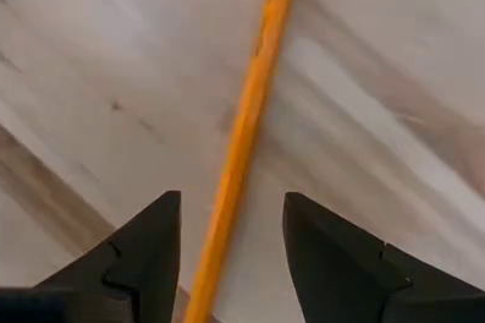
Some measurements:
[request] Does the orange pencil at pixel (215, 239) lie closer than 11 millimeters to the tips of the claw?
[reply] No
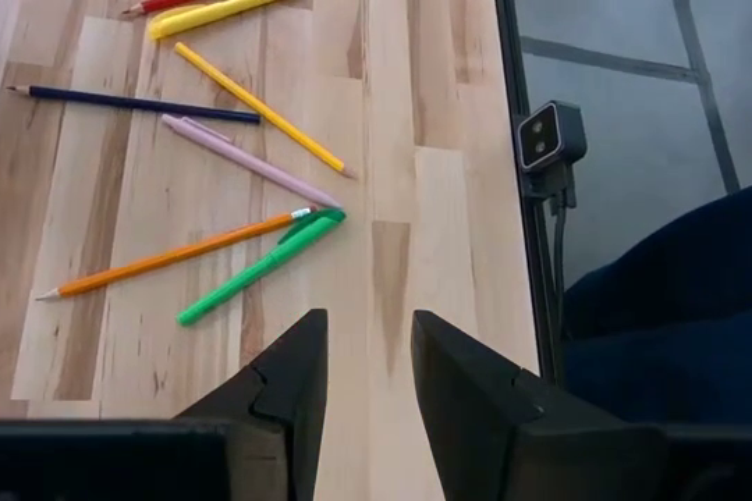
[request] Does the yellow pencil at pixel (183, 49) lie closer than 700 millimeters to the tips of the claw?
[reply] Yes
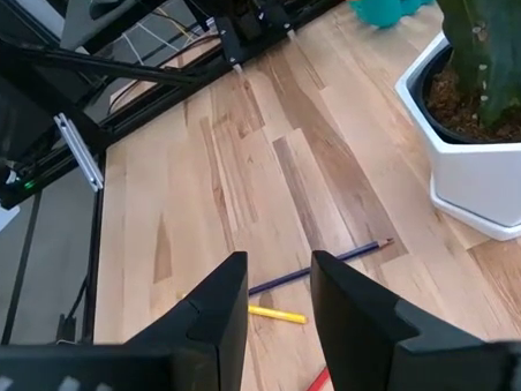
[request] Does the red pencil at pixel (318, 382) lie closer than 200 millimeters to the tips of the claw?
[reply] No
